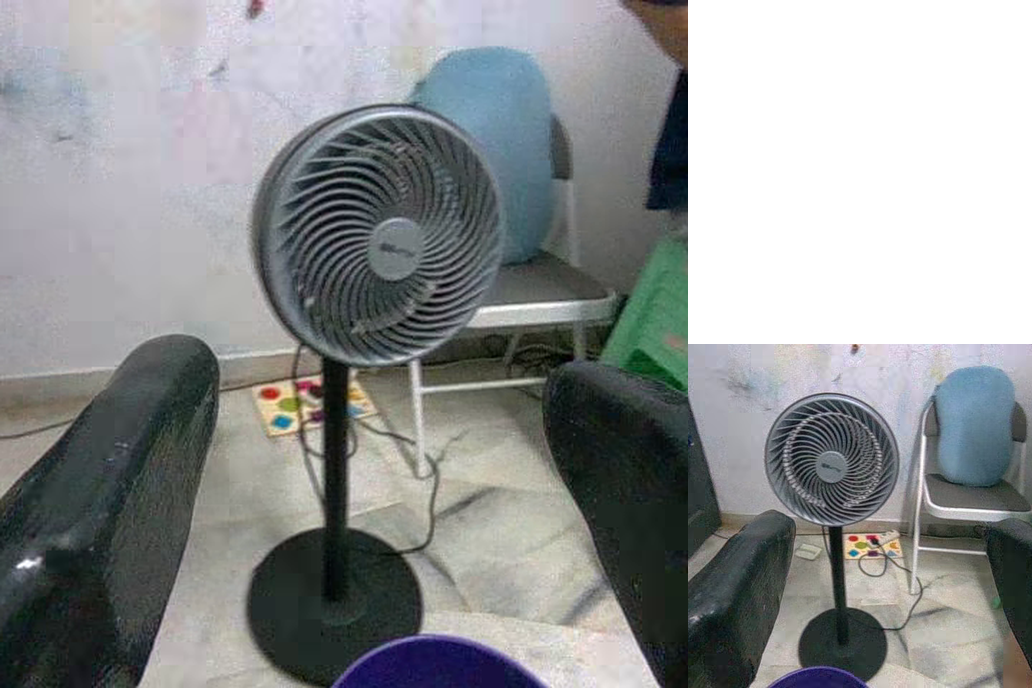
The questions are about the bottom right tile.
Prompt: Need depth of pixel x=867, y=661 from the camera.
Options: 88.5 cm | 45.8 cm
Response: 88.5 cm

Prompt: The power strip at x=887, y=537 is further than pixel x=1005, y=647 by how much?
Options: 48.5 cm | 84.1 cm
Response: 48.5 cm

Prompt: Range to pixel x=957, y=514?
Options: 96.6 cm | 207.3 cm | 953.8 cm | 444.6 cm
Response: 96.6 cm

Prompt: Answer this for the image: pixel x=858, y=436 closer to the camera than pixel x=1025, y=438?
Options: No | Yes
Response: Yes

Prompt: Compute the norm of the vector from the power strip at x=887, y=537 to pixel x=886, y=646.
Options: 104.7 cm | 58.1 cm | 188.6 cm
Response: 58.1 cm

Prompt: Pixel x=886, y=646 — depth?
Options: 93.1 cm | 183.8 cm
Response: 93.1 cm

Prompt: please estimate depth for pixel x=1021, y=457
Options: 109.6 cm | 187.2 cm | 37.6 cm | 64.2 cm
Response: 109.6 cm

